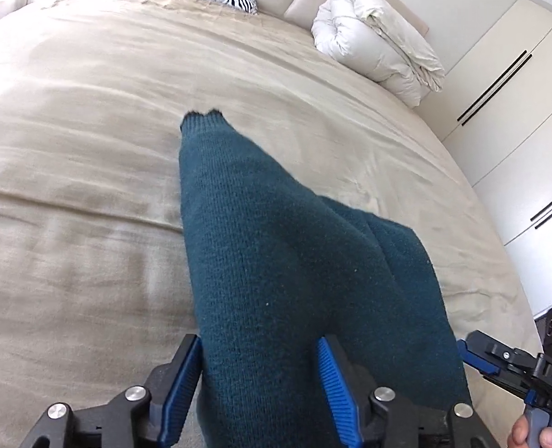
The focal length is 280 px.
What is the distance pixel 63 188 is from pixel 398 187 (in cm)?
46.8

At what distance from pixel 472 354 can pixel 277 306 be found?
0.227 meters

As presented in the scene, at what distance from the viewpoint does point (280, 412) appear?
0.287ft

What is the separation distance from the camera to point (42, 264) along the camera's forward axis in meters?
0.108

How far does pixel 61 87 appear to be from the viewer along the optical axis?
7.58 inches

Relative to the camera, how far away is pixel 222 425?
0.083 meters

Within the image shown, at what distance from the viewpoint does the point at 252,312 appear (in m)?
0.111

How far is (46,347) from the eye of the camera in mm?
87

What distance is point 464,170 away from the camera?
1752 mm

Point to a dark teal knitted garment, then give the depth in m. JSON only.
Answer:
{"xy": [283, 280], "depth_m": 0.127}

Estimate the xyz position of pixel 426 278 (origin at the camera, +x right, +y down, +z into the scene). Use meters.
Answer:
(0.131, 0.043, 0.216)

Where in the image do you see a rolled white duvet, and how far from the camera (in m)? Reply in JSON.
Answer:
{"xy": [378, 41], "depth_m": 1.033}

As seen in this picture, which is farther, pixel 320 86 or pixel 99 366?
pixel 320 86

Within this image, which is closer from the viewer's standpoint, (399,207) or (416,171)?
(399,207)

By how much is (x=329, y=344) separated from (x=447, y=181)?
2.728 ft

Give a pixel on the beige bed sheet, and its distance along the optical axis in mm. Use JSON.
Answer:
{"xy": [30, 178], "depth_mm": 129}

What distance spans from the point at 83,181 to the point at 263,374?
6.26 inches

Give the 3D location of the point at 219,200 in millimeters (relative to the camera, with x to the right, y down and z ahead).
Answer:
(-29, -13, 147)

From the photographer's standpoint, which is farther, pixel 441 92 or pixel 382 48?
pixel 441 92

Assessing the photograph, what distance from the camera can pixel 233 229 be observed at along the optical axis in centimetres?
13.6
